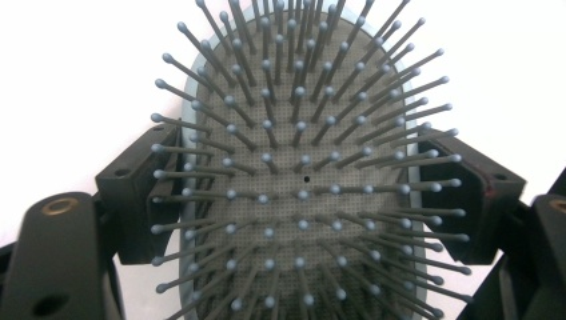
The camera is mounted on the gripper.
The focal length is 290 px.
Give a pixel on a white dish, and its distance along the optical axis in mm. I don't see the white dish anywhere in the frame.
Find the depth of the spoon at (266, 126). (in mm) This photo doesn't show any spoon.
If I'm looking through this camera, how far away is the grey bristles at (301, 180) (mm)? approximately 94 mm
